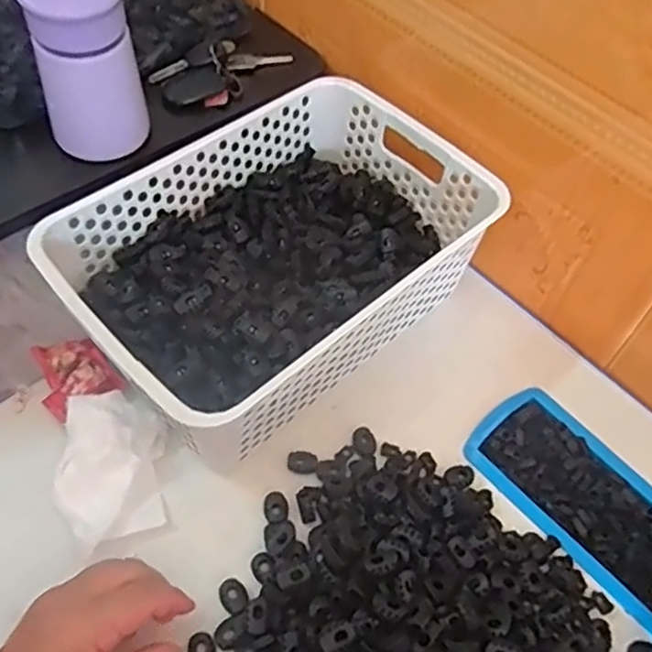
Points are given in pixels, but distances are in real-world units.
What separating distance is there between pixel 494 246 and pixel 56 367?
0.373 meters

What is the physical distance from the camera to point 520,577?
0.454 m

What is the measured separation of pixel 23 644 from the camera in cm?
38.6

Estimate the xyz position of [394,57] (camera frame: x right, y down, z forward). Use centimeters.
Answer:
(6.1, -24.0, 61.4)

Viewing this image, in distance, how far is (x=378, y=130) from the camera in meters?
0.603

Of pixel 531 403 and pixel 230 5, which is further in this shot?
pixel 230 5

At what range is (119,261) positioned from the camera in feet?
1.771

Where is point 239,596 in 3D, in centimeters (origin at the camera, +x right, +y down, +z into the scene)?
(-5.6, 17.6, 44.6)

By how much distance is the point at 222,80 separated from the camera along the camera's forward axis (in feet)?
1.966

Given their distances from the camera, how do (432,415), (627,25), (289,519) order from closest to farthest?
(627,25) < (289,519) < (432,415)

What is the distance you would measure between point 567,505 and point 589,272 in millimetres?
179

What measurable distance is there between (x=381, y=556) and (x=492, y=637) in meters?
0.078

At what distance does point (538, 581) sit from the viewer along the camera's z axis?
1.491 feet

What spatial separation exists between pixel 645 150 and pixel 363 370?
25.4 centimetres

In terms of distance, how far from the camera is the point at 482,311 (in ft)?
1.963

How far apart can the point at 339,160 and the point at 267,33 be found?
14.7 cm

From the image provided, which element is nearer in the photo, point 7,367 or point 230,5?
point 7,367

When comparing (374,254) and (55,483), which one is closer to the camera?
(55,483)

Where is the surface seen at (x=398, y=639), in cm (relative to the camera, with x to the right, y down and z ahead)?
(4.1, 17.8, 39.1)

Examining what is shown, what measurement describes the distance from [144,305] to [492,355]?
28.4 centimetres

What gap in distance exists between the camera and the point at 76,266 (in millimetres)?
520

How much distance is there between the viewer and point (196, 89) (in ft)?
1.945

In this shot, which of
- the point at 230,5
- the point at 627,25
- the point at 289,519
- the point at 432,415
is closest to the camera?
the point at 627,25
